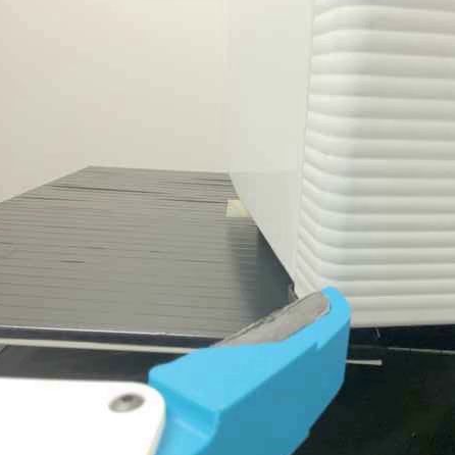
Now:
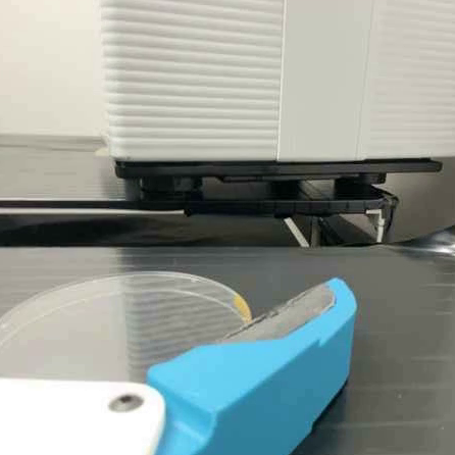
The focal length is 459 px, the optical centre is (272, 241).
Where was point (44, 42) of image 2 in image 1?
[156, 116]
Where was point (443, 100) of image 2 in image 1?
out of view
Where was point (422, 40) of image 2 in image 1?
out of view
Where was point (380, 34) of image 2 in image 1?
out of view
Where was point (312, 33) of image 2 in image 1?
out of view
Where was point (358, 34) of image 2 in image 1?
out of view
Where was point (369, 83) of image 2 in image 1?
out of view
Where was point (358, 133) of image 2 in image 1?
out of view
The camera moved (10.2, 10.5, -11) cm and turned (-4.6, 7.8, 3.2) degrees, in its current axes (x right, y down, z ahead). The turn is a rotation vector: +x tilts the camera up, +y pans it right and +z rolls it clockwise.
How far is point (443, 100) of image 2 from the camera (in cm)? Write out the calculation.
In image 1: out of view, so can't triangulate
Estimated depth: about 37.6 cm
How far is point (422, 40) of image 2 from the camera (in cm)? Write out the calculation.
In image 1: out of view, so can't triangulate
Estimated depth: about 34.9 cm
